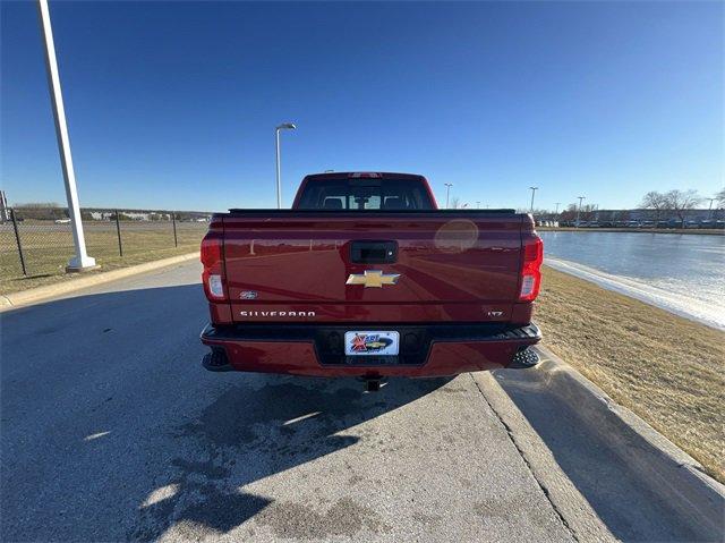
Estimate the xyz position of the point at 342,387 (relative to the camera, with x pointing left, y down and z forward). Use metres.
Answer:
(0.20, 1.17, 3.40)

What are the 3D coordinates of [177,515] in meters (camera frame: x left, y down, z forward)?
(1.07, 1.41, 1.95)

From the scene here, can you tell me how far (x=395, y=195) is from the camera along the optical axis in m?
4.30

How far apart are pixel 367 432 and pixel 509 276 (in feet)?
5.43

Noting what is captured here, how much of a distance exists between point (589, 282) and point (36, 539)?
11905 mm

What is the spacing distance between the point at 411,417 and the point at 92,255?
1433cm

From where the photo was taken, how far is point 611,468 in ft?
7.59

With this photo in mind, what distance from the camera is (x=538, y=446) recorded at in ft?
8.43

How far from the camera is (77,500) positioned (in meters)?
2.05

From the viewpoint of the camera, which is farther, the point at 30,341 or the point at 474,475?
the point at 30,341

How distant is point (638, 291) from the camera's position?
9117 mm

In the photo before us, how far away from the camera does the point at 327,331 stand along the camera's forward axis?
2.41m

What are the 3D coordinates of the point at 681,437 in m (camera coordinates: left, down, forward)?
(-2.37, 1.23, 2.50)

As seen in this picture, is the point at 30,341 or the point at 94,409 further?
the point at 30,341

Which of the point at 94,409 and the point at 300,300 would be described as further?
the point at 94,409

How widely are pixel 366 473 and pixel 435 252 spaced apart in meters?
1.58

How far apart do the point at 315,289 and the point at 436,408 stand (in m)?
1.67

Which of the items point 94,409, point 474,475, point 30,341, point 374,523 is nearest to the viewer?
point 374,523

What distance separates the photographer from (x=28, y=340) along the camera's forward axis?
4543 millimetres

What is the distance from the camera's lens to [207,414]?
294cm

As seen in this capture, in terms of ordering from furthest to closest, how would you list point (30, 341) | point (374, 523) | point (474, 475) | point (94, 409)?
point (30, 341) > point (94, 409) > point (474, 475) > point (374, 523)

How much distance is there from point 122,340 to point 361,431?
373cm

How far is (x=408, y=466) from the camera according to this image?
7.73ft
